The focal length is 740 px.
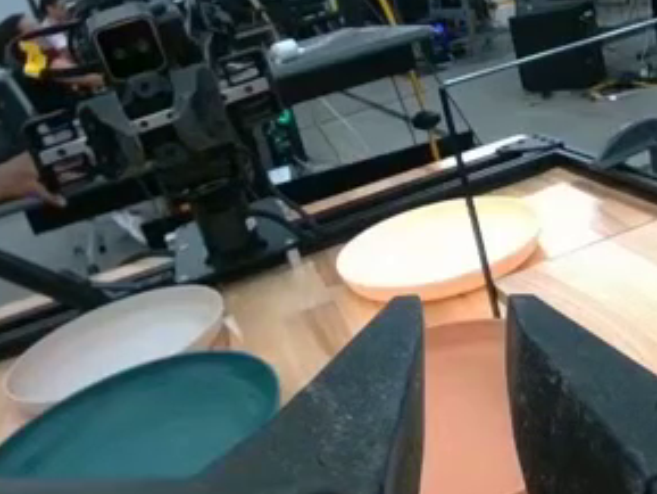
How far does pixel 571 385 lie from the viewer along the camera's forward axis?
0.254 ft

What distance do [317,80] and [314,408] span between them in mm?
1155

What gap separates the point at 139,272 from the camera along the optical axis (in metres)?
0.807

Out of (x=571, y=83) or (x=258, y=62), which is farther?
(x=571, y=83)

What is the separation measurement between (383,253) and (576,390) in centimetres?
59.0

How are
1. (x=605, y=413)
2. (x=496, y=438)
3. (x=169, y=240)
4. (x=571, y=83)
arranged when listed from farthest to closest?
(x=571, y=83)
(x=169, y=240)
(x=496, y=438)
(x=605, y=413)

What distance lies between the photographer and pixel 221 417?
0.495 meters

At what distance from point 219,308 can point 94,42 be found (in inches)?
9.33

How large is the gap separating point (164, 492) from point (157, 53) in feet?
1.829

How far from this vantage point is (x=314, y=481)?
0.194 feet

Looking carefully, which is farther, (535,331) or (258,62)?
(258,62)

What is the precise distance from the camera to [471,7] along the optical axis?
180.17 inches

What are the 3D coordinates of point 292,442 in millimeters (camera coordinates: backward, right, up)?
(-66, -3, -17)

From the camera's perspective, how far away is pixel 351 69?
1192mm

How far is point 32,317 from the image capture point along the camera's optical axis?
76.2 centimetres

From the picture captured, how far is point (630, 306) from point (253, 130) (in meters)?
0.327

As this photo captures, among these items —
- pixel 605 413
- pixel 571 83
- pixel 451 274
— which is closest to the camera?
pixel 605 413

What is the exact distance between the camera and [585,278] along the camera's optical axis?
0.444 m

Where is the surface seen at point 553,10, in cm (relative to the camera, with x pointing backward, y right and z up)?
(-396.4, 126.8, 133.0)

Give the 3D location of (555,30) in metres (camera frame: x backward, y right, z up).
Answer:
(-4.002, 1.291, 1.224)

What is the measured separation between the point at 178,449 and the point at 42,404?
0.497 feet

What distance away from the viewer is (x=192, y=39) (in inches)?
22.13

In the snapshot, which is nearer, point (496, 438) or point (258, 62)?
point (496, 438)
